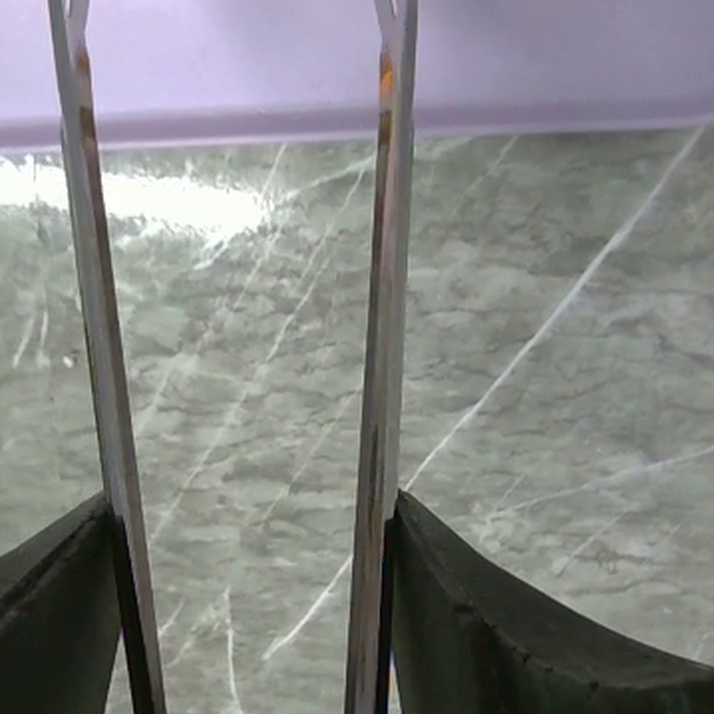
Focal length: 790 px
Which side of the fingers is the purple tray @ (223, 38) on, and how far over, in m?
left 0.013 meters
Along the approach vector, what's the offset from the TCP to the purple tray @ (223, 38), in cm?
around 14.7 centimeters
